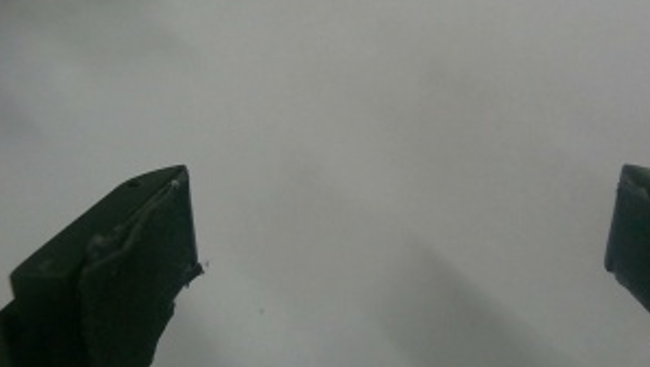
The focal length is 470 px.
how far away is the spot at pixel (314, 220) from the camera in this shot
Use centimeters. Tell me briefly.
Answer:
The camera is separated from the spot at pixel (314, 220) by 16.6 centimeters.
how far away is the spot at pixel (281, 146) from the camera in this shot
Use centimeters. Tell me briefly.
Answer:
The camera is separated from the spot at pixel (281, 146) by 18.2 centimeters.
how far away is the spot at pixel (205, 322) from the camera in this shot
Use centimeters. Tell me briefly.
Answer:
The camera is separated from the spot at pixel (205, 322) by 15.5 centimeters.
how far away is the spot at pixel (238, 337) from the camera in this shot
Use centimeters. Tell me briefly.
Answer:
The camera is separated from the spot at pixel (238, 337) by 15.1 centimeters.
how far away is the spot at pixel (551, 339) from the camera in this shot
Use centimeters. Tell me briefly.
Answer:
The camera is separated from the spot at pixel (551, 339) by 13.7 centimeters.
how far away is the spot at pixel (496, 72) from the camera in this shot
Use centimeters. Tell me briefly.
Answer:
The camera is separated from the spot at pixel (496, 72) by 18.5 centimeters.
